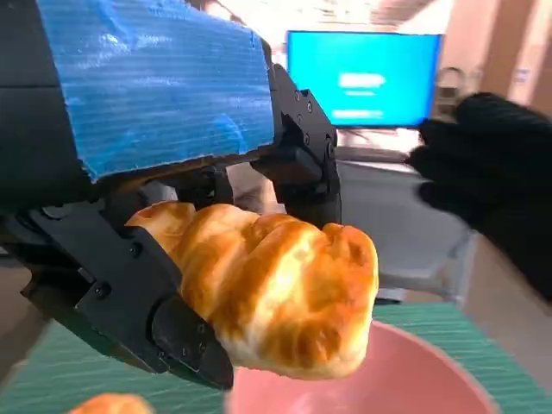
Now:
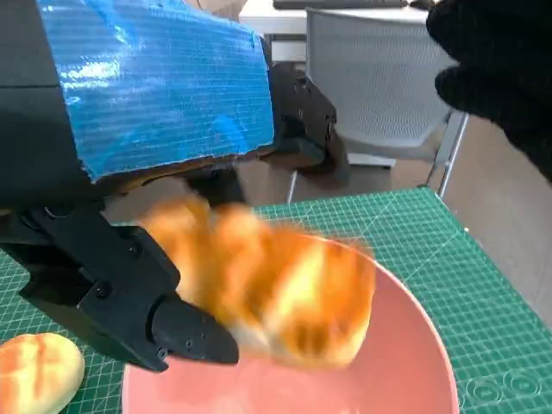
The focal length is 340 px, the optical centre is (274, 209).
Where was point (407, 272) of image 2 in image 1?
hidden
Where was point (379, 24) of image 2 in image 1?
[387, 174]
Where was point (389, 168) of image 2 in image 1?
[399, 302]
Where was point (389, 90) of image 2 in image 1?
[398, 227]
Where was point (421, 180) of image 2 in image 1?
hidden
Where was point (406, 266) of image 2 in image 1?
hidden
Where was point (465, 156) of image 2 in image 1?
[472, 295]
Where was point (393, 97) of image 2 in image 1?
[402, 232]
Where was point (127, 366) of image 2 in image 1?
[230, 405]
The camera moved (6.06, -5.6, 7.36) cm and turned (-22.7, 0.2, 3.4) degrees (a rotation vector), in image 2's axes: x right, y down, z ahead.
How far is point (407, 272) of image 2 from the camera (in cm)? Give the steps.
Match in image 1: hidden, so can't triangulate
Depth by eye: about 37.8 cm
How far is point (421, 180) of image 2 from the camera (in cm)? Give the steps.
Match in image 1: hidden, so can't triangulate
Depth by eye: about 161.0 cm
